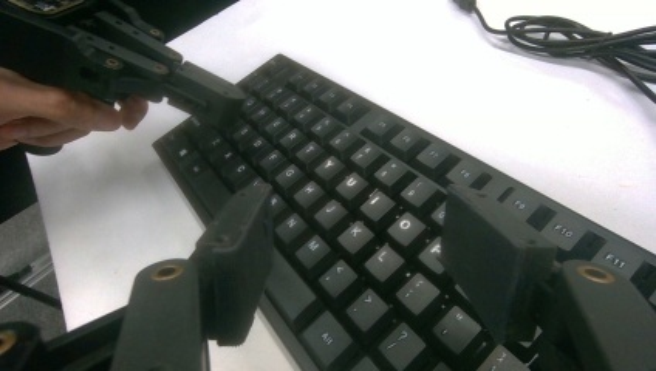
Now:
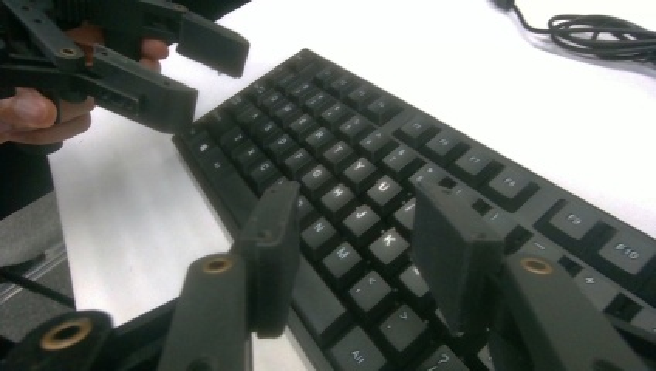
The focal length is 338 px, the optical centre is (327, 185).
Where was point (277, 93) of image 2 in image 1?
[253, 98]
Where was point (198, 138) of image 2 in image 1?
[178, 143]
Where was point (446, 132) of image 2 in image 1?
[408, 129]
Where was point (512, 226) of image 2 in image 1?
hidden
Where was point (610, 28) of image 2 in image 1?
[559, 28]
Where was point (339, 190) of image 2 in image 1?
[310, 188]
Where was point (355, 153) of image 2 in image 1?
[325, 152]
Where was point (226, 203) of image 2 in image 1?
[205, 204]
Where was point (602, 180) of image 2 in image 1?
[551, 168]
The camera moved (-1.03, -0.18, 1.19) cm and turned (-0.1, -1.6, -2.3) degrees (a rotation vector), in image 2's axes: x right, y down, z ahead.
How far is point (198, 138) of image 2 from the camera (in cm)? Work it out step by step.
Match in image 1: (178, 143)
Lens distortion: small
Corrected for the turn = (178, 143) rotated by (0.1, 1.6, 2.3) degrees = (191, 137)
Parallax in x = 191 - 198 = -7 px, too small to triangulate
Estimated depth ≈ 23.3 cm
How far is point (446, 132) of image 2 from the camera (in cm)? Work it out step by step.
Match in image 1: (408, 129)
Lens distortion: small
Corrected for the turn = (408, 129) rotated by (0.1, 1.6, 2.3) degrees = (420, 131)
Parallax in x = 420 - 446 = -26 px
Pixels from centre = 420 - 327 = 93 px
Depth = (focal length × move right - pixels from centre × move ahead) / parallax = (338 × (-1.03) - 93 × 1.19) / (-26) = (-348.14 - 110.67) / (-26) = -458.81 / (-26) = 17.6 cm
